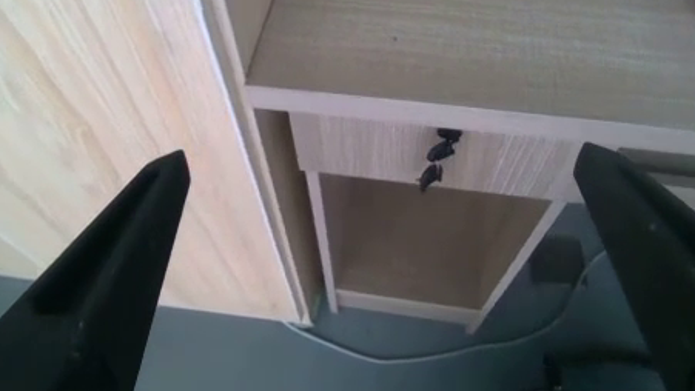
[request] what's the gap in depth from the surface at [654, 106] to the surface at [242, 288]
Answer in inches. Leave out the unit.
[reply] 15.5
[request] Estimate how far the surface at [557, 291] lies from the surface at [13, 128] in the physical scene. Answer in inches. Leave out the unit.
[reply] 36.2
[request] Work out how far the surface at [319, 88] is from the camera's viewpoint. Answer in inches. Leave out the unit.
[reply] 15.1
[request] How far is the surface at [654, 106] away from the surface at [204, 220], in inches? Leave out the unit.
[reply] 17.7
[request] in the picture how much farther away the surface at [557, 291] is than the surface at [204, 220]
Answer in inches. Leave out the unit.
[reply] 16.0
